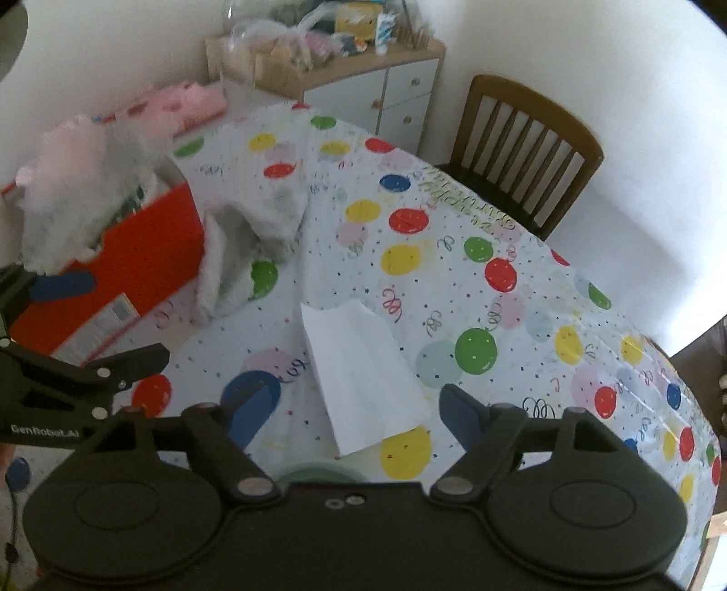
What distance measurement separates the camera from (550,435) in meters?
0.08

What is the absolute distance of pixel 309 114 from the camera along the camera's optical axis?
49.9 cm

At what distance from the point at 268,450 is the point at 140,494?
20.8cm

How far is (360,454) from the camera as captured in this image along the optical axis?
0.25 meters

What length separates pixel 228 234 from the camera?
0.995ft

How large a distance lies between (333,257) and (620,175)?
3.031 feet

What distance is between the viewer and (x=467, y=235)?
37.8 cm

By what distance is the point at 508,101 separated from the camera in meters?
0.76

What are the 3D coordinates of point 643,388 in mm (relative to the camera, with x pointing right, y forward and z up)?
(348, 296, -96)

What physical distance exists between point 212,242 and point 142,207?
0.249 ft

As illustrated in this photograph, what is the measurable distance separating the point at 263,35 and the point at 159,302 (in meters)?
0.53

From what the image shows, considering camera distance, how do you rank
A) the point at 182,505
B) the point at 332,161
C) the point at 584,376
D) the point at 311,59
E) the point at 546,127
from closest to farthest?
1. the point at 182,505
2. the point at 584,376
3. the point at 332,161
4. the point at 311,59
5. the point at 546,127

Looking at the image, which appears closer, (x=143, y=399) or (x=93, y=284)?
(x=93, y=284)

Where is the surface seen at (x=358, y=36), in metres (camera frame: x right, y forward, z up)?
(0.002, 0.647, 0.685)

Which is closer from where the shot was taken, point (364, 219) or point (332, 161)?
point (364, 219)

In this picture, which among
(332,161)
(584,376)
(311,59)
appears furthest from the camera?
(311,59)

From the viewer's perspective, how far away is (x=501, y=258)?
0.37 m

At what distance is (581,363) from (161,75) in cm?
94.8

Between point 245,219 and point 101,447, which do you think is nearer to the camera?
point 101,447

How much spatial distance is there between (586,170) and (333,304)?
79.7 cm

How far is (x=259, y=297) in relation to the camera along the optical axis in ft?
1.03

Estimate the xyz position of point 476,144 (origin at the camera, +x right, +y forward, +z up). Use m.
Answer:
(0.375, 0.939, 0.525)

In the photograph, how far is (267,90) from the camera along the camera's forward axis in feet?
1.80
